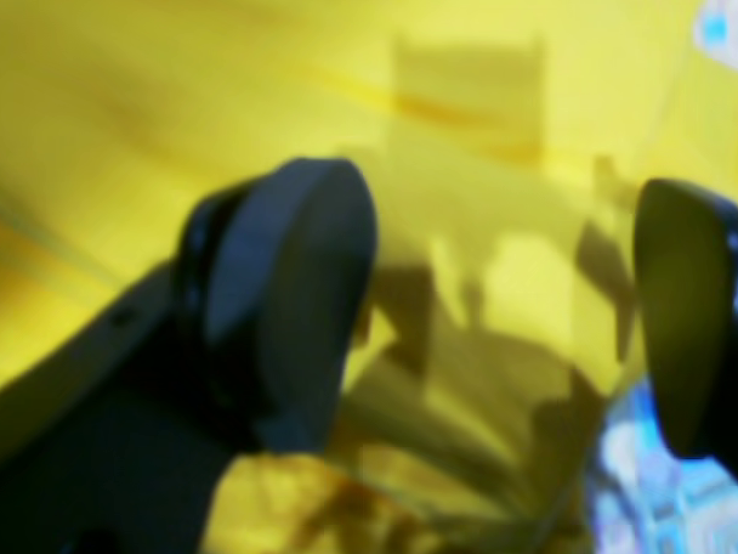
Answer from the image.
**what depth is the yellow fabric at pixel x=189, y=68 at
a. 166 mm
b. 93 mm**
a.

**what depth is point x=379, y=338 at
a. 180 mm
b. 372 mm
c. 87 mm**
a.

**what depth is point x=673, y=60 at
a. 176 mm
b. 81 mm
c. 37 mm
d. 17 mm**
a.

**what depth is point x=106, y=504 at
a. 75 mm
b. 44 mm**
a.

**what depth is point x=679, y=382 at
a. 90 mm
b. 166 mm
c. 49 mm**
a.

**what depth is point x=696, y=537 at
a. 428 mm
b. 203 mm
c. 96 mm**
b.

